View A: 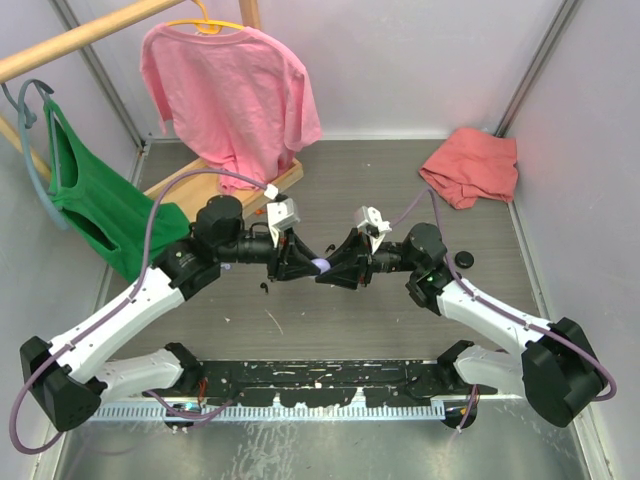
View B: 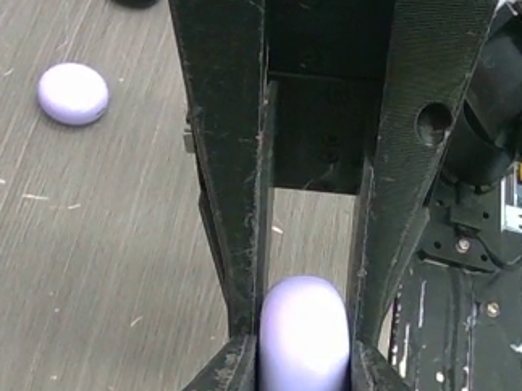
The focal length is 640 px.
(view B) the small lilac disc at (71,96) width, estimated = 5.0 cm
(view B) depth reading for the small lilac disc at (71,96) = 45.0 cm
